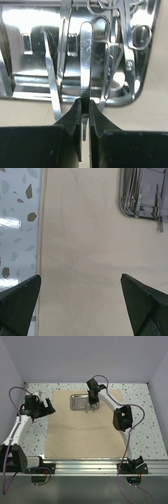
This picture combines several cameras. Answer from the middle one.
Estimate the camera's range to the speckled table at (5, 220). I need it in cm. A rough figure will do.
Roughly 24 cm.

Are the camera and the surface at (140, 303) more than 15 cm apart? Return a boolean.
False

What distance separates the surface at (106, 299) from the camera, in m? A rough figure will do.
Roughly 0.33 m.

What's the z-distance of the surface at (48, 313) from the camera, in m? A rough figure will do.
Roughly 0.28 m.

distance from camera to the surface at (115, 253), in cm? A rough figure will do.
Roughly 33 cm.

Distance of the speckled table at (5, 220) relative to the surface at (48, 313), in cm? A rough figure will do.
Roughly 20 cm.

